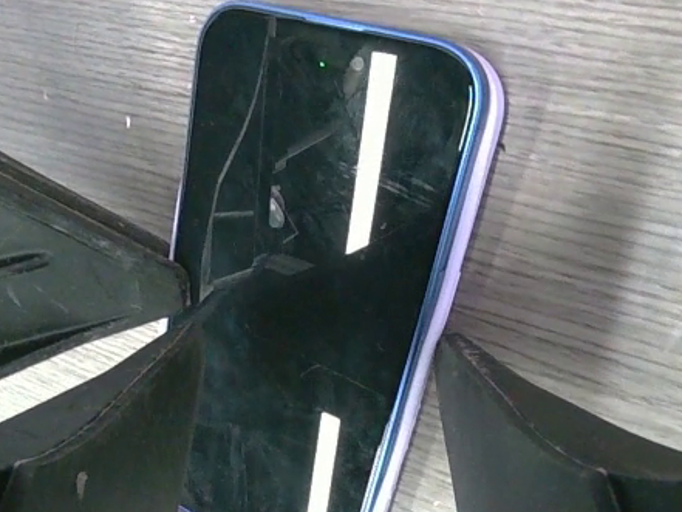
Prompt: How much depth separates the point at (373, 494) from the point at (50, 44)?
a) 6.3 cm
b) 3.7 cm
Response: b

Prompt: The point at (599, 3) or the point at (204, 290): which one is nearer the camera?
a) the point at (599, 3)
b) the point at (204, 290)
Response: a

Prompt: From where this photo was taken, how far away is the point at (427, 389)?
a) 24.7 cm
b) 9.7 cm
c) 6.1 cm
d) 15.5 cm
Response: d

